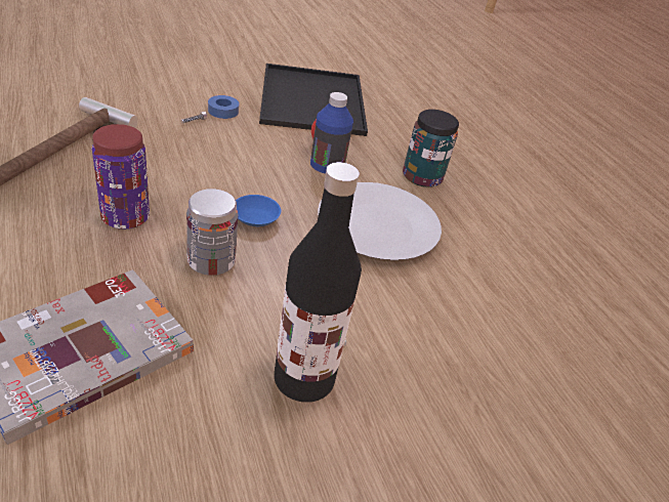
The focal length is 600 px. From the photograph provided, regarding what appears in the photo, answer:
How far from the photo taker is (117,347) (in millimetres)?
708

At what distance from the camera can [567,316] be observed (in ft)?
2.95

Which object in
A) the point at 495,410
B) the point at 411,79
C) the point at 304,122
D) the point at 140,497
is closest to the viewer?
the point at 140,497

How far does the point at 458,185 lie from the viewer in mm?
1133

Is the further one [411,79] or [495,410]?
[411,79]

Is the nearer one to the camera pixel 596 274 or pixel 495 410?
pixel 495 410

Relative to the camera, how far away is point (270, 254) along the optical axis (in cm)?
90.6

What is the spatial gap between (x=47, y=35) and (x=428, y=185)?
3.051ft

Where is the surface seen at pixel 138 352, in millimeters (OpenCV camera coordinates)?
(-230, 120, 707)

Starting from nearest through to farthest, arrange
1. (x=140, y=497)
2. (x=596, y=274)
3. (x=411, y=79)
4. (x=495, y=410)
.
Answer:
(x=140, y=497) → (x=495, y=410) → (x=596, y=274) → (x=411, y=79)

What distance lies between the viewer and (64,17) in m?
1.44

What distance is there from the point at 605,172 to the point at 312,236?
0.90 m

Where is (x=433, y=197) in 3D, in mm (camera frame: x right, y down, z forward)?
(179, -97, 1091)

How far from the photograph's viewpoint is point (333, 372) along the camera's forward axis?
0.70m

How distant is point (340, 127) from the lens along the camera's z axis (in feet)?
3.40

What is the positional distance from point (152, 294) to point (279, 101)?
2.063 ft

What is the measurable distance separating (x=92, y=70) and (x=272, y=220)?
2.034 ft

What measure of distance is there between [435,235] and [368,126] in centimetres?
37.6

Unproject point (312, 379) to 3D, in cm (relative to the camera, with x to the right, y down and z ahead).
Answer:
(-2.5, 14.7, 68.7)

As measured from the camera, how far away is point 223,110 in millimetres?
1181

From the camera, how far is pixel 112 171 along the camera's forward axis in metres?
0.83

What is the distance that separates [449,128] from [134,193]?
0.53 m
